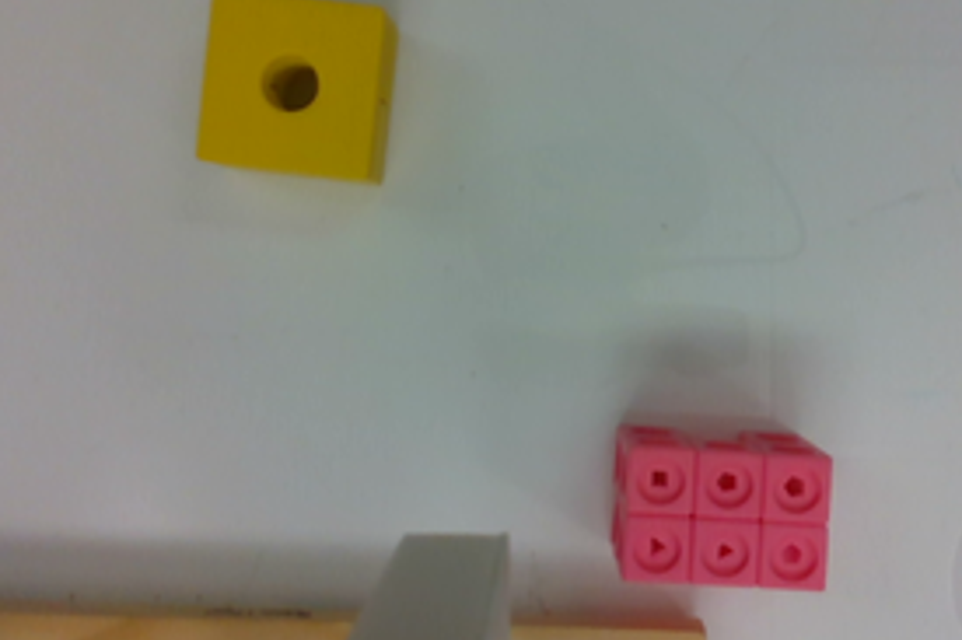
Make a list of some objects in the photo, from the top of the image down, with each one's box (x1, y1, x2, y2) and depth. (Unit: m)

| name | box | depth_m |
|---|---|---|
| pink block | [616, 427, 696, 518] | 0.309 |
| pink block | [742, 434, 833, 525] | 0.310 |
| pink block | [696, 437, 766, 521] | 0.310 |
| pink block | [616, 511, 693, 584] | 0.309 |
| pink block | [693, 521, 763, 588] | 0.310 |
| pink block | [759, 525, 829, 591] | 0.312 |

